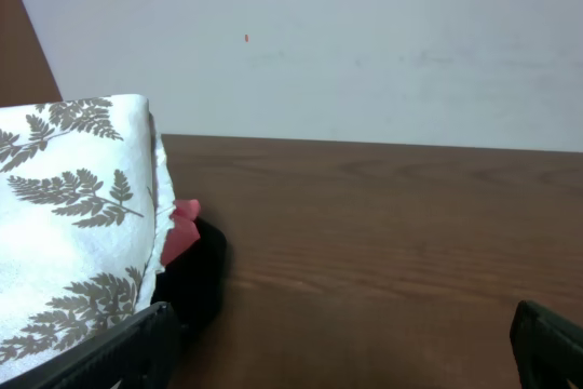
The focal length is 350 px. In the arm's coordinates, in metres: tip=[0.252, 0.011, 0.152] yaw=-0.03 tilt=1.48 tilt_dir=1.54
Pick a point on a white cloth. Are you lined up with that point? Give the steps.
White cloth: at (83, 190)
Spot straight below the gripper: below the picture
Error right in the picture ≈ -0.139 m
Error up in the picture ≈ 0.098 m
Picture right, in the arm's axes = (cos(yaw), sin(yaw)) = (cos(-0.03), sin(-0.03)) = (1.000, -0.030)
Picture up, in the arm's axes = (-sin(yaw), cos(yaw)) = (0.030, 1.000)
Move = error right * picture right + error up * picture up = -0.139 * (1.000, -0.030) + 0.098 * (0.030, 1.000) = (-0.136, 0.102) m
Goal = tip + move = (0.252, 0.011) + (-0.136, 0.102) = (0.116, 0.113) m
Length of the move = sqrt((-0.136)^2 + 0.102^2) = 0.170 m
Lined up (within 0.02 m)? 0.170 >= 0.02, so no
